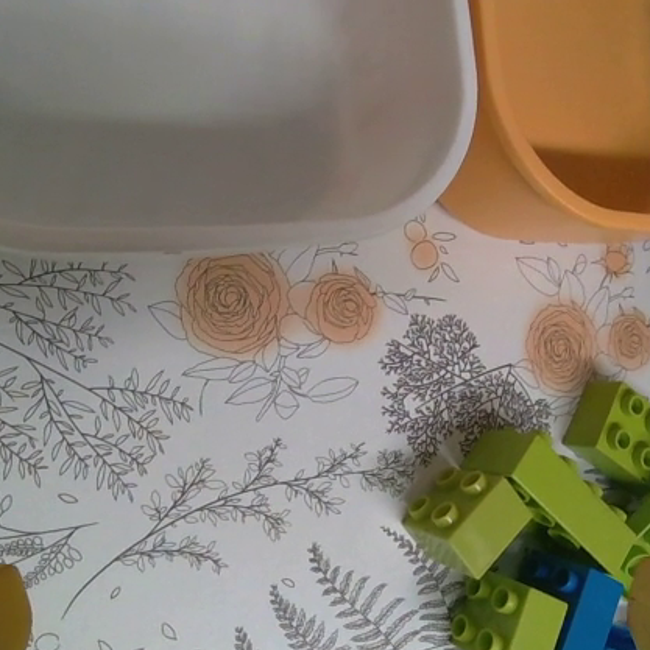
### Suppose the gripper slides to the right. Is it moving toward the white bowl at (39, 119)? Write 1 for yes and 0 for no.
0

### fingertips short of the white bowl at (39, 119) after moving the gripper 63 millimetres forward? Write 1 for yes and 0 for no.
1

